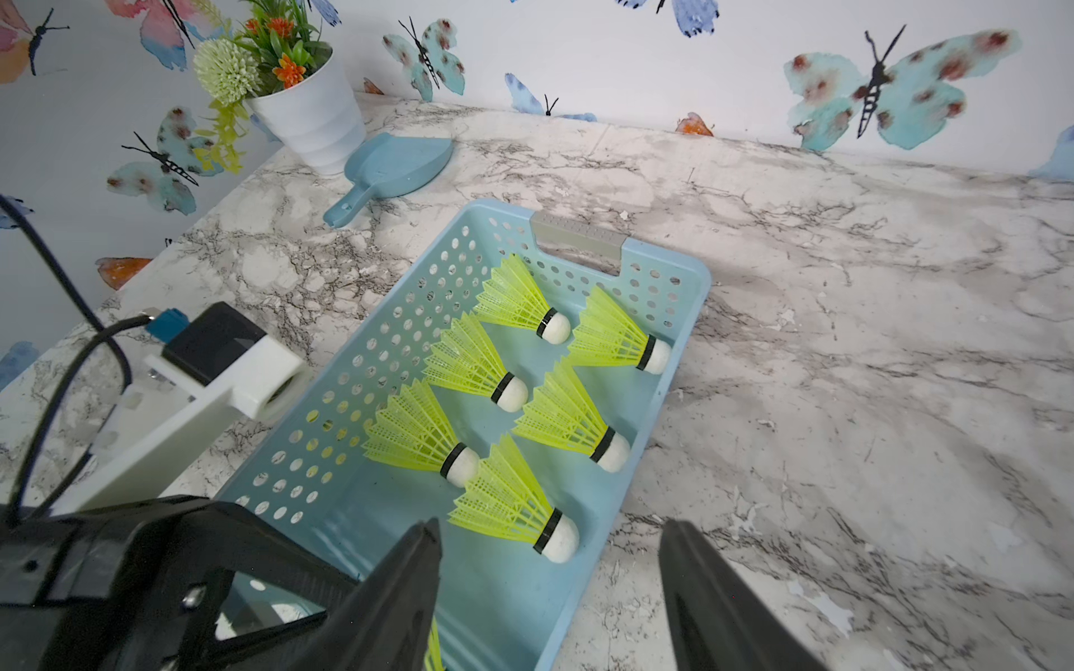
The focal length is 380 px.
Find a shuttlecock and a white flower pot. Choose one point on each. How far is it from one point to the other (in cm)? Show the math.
Shuttlecock: at (501, 509), depth ≈ 25.1 cm
White flower pot: at (311, 115), depth ≈ 47.0 cm
Offset across the image ≈ 44.8 cm
Depth offset = 47.0 − 25.1 = 21.9 cm
Total distance = √(offset across the image² + depth offset²) = √(44.8² + 21.9²) = 49.9 cm
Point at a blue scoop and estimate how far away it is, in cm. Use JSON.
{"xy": [378, 169], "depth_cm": 52.5}
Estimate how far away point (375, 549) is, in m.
0.270
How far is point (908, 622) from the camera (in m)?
0.204
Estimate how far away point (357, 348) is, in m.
0.267
